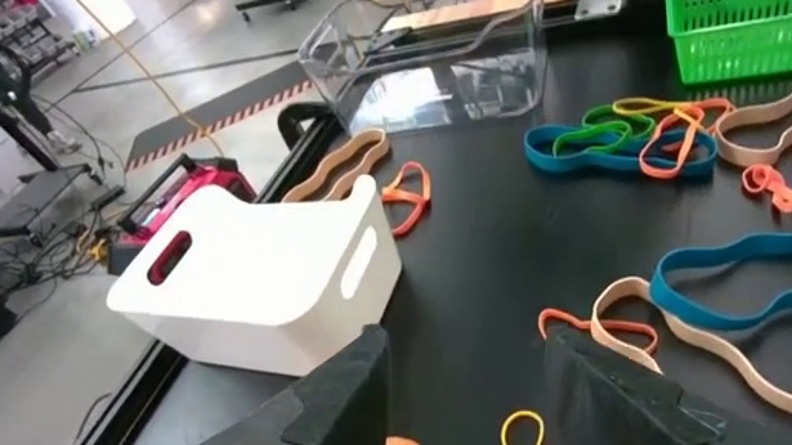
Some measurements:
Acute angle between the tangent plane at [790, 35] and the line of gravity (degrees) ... 5 degrees
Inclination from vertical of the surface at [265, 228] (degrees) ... 14 degrees
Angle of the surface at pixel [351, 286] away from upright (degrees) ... 5 degrees
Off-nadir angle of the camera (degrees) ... 53 degrees
